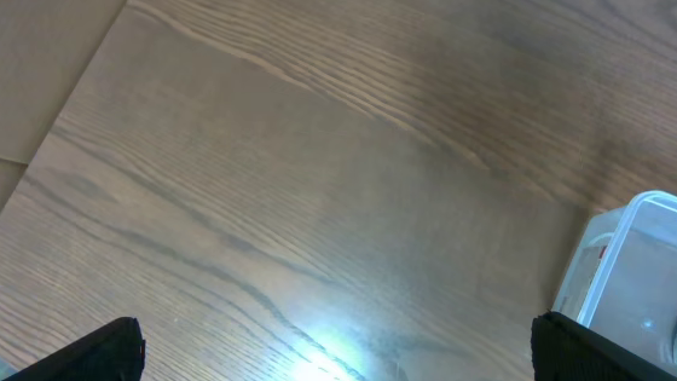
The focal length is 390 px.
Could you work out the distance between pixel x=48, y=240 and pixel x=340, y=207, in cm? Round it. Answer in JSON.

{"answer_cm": 36}

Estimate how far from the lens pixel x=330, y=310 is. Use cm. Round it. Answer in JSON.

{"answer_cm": 42}

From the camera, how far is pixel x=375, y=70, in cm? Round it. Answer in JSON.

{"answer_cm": 46}

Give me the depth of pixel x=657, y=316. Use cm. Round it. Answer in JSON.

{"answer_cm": 37}

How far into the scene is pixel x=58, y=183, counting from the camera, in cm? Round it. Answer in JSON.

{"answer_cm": 50}

